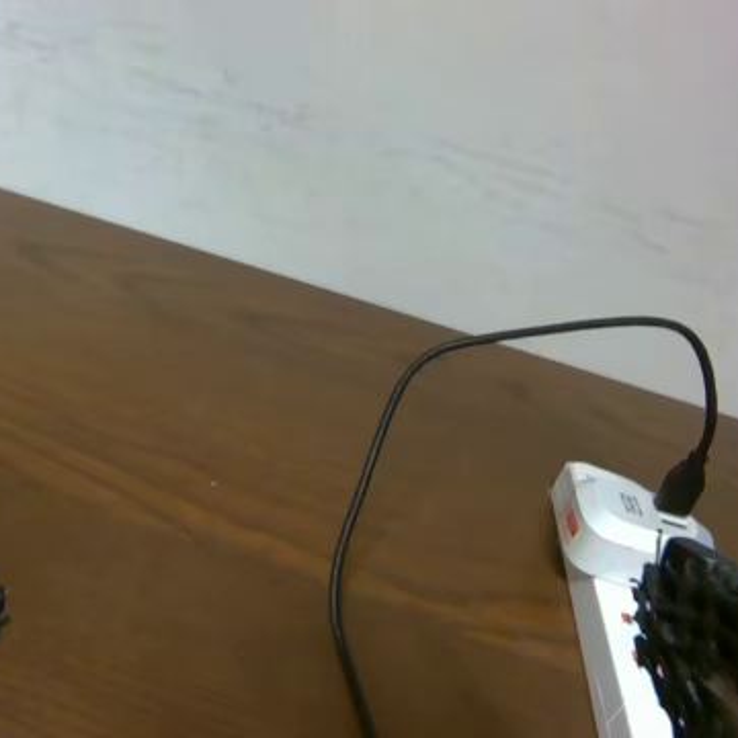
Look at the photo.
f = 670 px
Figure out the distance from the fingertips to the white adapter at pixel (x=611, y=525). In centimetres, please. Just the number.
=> 27.9
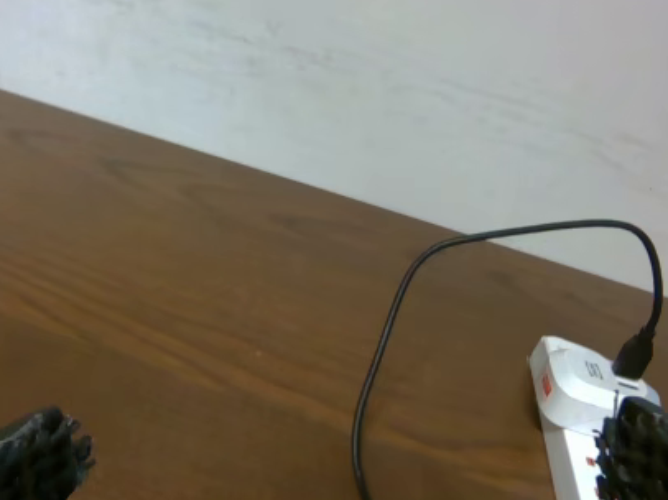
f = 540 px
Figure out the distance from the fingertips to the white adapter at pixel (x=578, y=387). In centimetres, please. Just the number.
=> 27.9
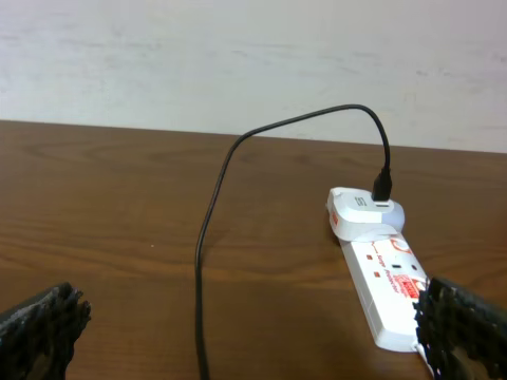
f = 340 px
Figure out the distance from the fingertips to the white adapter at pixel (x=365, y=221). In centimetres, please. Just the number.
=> 26.1
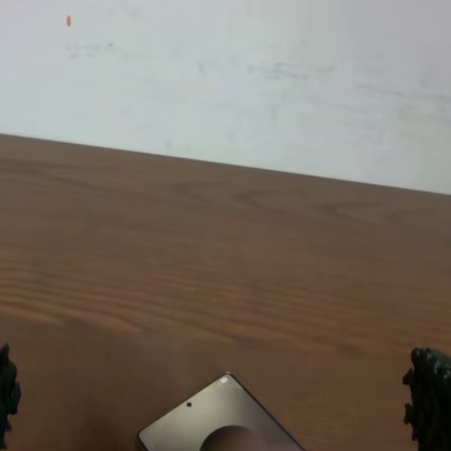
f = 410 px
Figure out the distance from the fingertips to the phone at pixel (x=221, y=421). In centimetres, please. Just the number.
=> 18.3
